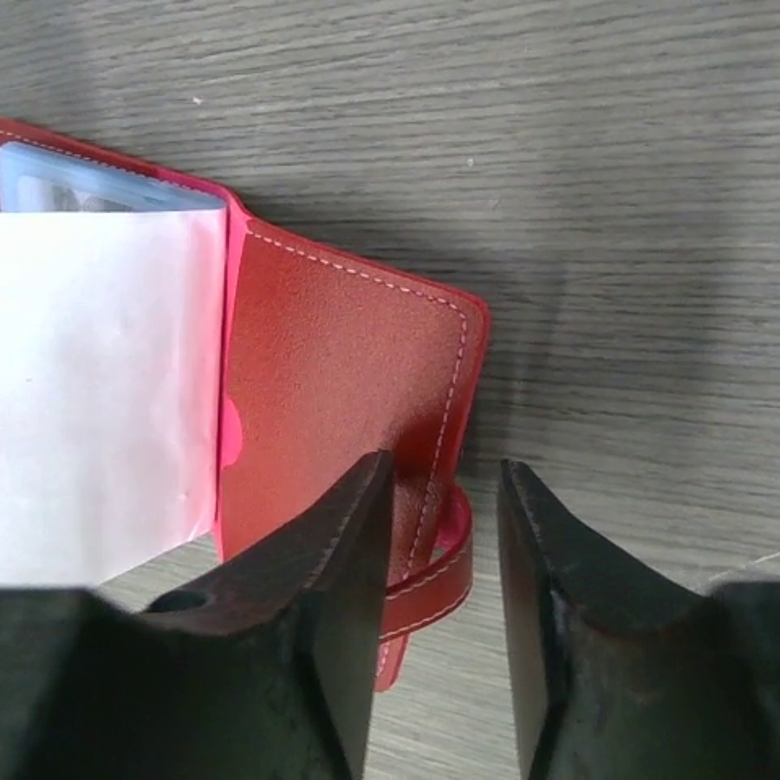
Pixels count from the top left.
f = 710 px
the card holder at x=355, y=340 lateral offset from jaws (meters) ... 0.018 to the left
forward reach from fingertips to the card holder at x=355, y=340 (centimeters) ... 2.3
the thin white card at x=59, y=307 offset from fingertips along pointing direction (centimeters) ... 1.7
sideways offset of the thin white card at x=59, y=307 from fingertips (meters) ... 0.073 to the left
